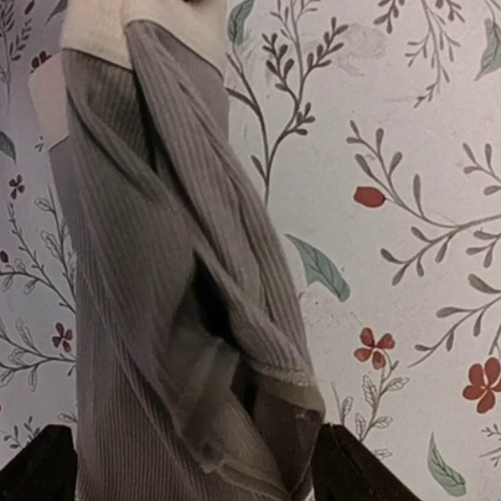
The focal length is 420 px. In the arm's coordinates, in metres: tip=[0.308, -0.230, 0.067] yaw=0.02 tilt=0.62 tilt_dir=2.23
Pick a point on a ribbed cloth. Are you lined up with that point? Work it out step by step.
Ribbed cloth: at (201, 407)
Spot straight below the gripper: (210, 434)
Gap right in the image ≈ -0.001 m
Gap up in the image ≈ 0.008 m
Image right, in the arm's axes = (cos(yaw), sin(yaw)) = (cos(0.02), sin(0.02)) = (1.000, 0.020)
Image up, in the arm's axes = (-sin(yaw), cos(yaw)) = (-0.020, 1.000)
Move = gap right × image right + gap up × image up = -0.001 × (1.000, 0.020) + 0.008 × (-0.020, 1.000) = (-0.001, 0.008) m
New position = tip + move = (0.308, -0.230) + (-0.001, 0.008) = (0.307, -0.222) m
Distance to move = √((-0.001)² + 0.008²) = 0.008 m
Lined up (within 0.02 m)? 0.008 < 0.02, so yes
